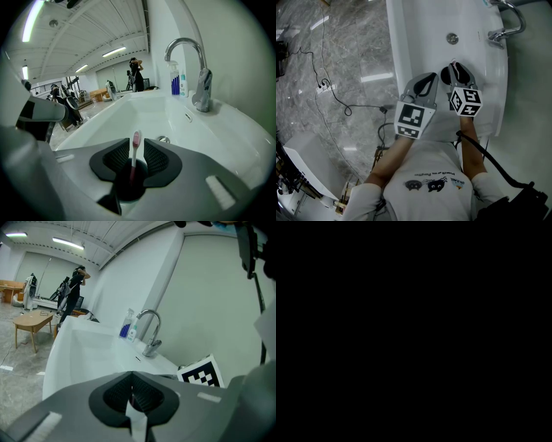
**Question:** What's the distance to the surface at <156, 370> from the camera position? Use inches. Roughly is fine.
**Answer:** About 13 inches

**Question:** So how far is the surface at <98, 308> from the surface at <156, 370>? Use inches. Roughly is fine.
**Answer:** About 69 inches

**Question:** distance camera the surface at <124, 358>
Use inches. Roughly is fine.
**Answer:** About 18 inches

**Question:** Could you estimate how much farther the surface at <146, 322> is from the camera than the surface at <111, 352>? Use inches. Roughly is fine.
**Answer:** About 8 inches

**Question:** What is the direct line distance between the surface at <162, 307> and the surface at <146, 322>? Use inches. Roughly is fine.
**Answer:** About 8 inches

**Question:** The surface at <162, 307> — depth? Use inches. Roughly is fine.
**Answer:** About 27 inches

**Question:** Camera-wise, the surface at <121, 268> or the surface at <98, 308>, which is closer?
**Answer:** The surface at <121, 268>

